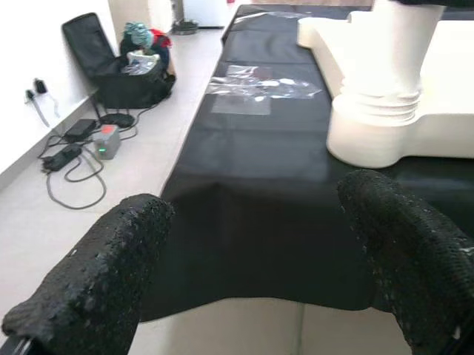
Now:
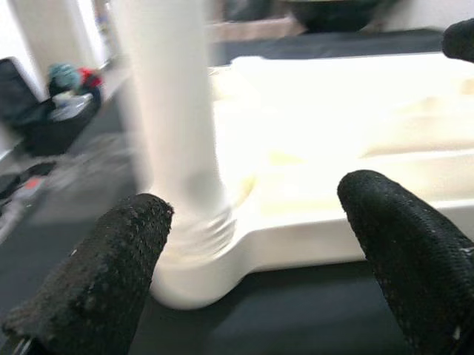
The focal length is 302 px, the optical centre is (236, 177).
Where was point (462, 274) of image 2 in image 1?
on the gripper
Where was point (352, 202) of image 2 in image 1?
on the gripper
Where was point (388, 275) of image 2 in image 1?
on the gripper
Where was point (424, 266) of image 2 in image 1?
on the gripper
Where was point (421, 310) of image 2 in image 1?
on the gripper
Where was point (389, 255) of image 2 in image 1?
on the gripper
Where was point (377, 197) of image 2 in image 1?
on the gripper
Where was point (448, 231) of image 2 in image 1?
on the gripper
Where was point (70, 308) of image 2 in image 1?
on the gripper
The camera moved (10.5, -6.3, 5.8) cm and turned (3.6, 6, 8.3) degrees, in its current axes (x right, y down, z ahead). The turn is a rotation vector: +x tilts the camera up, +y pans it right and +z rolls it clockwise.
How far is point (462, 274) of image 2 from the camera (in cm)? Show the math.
In image 1: it moves with the camera, so can't triangulate
Depth by eye ≈ 5.7 cm
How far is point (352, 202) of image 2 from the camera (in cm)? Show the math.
In image 1: it moves with the camera, so can't triangulate
Depth by eye ≈ 9.4 cm
